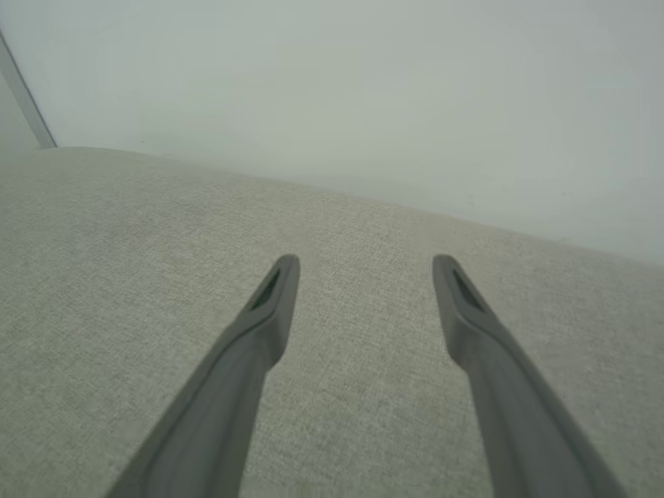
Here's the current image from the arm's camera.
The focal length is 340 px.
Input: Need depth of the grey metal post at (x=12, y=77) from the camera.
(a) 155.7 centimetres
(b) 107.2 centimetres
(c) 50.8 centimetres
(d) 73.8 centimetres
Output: (d)
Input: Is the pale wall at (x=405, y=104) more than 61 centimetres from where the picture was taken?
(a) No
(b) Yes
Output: (a)
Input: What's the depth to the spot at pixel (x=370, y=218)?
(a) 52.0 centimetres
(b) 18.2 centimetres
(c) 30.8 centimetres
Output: (c)
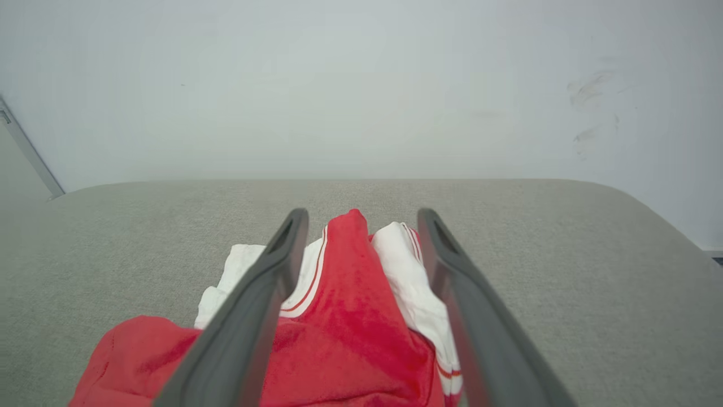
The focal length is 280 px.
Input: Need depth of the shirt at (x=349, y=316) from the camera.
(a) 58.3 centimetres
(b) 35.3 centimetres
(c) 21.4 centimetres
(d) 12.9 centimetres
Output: (c)
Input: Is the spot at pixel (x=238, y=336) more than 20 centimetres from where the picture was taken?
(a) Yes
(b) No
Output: (b)
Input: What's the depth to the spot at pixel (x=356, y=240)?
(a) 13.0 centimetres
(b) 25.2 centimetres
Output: (b)
